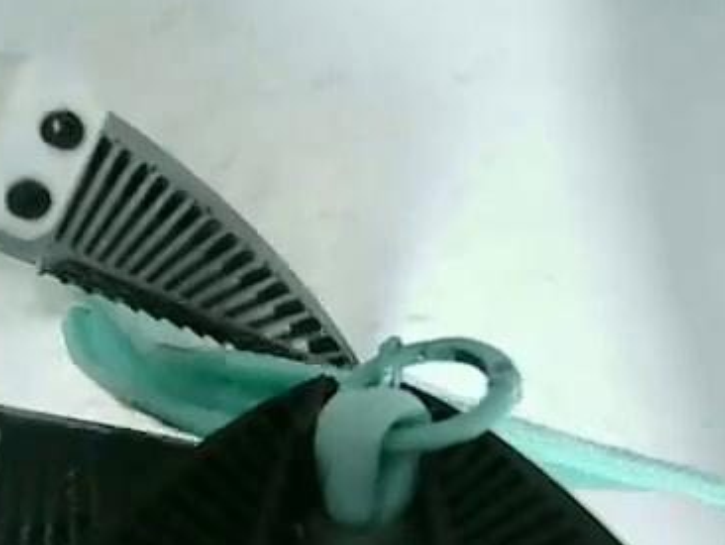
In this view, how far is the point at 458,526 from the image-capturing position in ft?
0.345

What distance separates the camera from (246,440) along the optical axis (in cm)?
12.1

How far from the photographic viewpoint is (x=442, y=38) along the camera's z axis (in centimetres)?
39.8

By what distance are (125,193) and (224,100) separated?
0.664 feet

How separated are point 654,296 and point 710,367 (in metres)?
0.050

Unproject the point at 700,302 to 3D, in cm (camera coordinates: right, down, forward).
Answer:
(17.3, 1.5, 44.9)

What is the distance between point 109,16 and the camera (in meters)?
0.332

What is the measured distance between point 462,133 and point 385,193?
50mm

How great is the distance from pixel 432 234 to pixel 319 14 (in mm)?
103

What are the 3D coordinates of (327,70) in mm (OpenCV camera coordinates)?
(-14, -84, 371)

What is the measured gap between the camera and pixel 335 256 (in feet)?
1.190

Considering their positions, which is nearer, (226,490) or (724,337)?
(226,490)

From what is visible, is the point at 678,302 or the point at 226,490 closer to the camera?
the point at 226,490

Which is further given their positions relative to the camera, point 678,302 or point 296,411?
point 678,302

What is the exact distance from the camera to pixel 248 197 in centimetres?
34.9

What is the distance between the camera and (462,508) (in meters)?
0.108

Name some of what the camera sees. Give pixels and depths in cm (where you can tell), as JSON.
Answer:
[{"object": "knot", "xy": [381, 427], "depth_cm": 12.3}, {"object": "teal fabric strap", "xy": [622, 470]}]

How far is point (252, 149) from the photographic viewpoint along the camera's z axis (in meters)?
0.352
